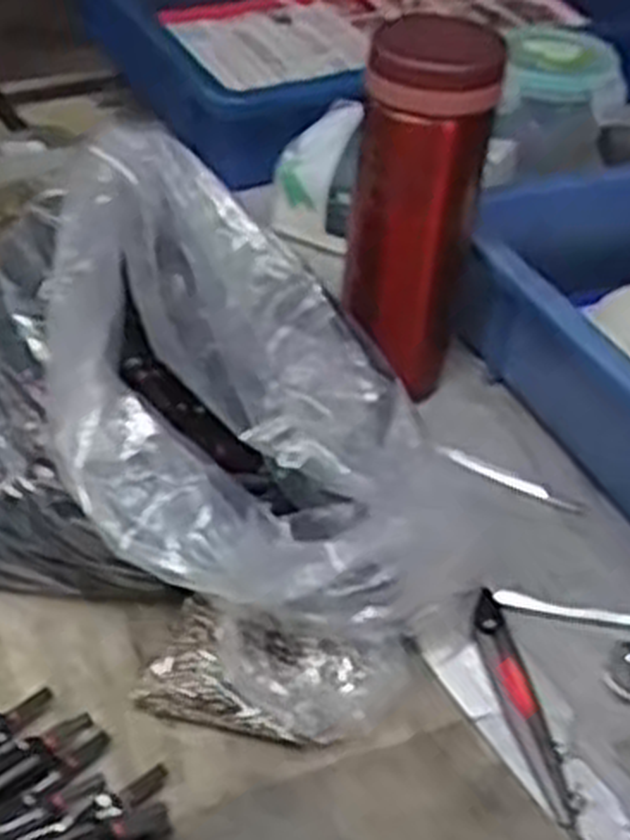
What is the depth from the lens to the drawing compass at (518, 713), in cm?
46.0
